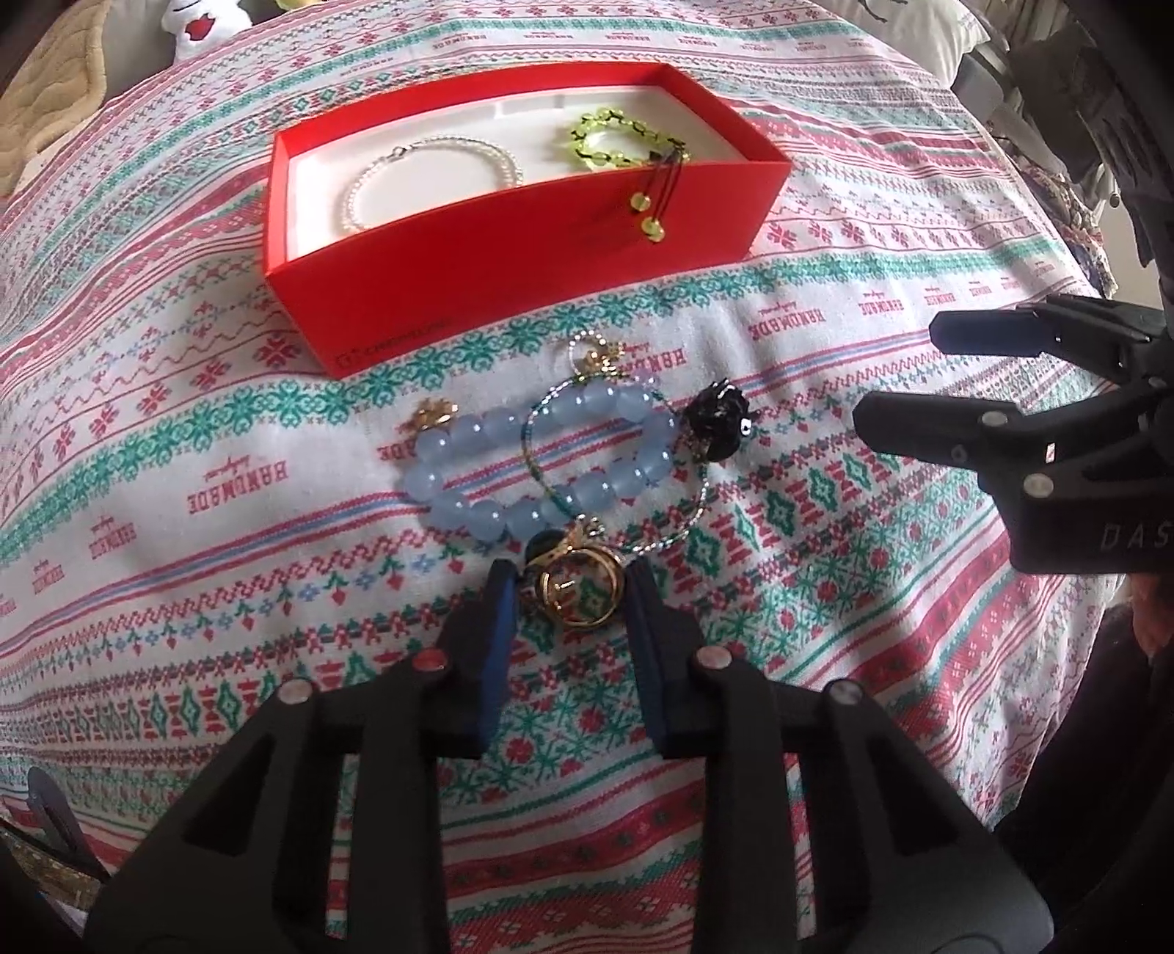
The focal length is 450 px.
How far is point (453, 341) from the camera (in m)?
0.153
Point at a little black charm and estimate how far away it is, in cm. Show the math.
Pixel: (720, 422)
Opposite edges: (704, 389), (737, 449)
Size in pixels = √((737 − 704)² + (449 − 389)²) = 68 px
Real size ≈ 2.3 cm
Distance from the camera = focal length × real size ÷ size in pixels = 450 × 2.3 ÷ 68 = 15.2 cm
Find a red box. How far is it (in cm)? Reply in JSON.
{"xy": [529, 249], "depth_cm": 12.9}
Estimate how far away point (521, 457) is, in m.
0.141
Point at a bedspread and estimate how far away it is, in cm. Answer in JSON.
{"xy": [219, 410], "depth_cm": 11.9}
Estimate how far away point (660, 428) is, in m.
0.147
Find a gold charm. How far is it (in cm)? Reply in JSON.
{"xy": [579, 595], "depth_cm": 12.5}
